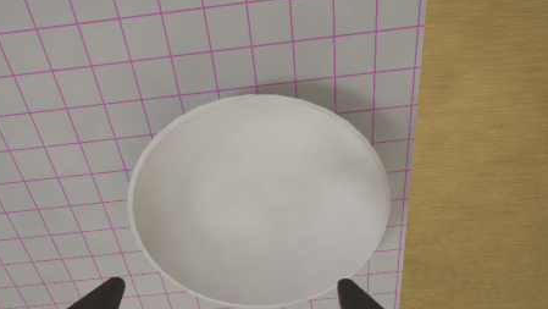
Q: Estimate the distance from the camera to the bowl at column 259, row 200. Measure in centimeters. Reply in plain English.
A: I'd estimate 25.5 cm.
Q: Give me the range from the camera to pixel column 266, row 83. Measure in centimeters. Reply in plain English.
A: Pixel column 266, row 83 sits about 22.1 cm away.
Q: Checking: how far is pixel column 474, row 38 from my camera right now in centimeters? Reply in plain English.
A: About 21.6 cm from the camera.
